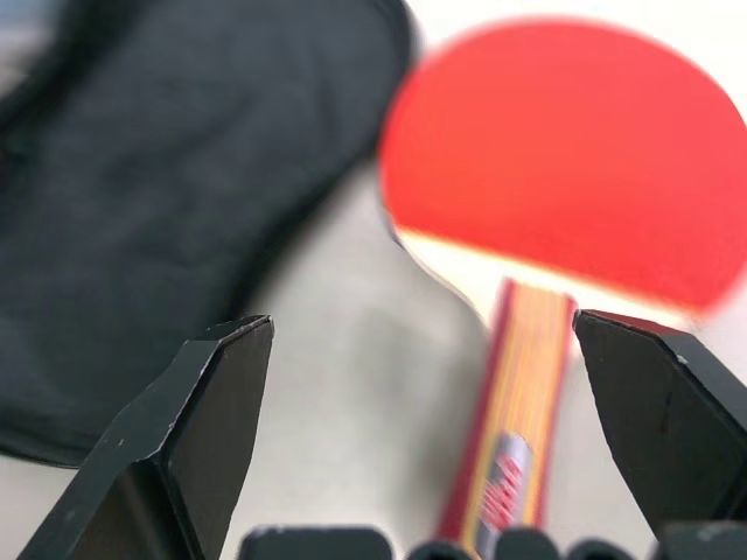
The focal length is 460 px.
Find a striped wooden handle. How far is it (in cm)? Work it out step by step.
Pixel: (498, 484)
Edges: (477, 414), (551, 435)
Apparent size = sqrt((551 - 477)**2 + (435 - 414)**2) = 77 px
True size ~ 2.4 cm
Depth = focal length * true size / apparent size = 460 * 2.4 / 77 = 14.3 cm
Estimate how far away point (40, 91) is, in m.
0.227
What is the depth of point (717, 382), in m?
0.066
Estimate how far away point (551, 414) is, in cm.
15.0
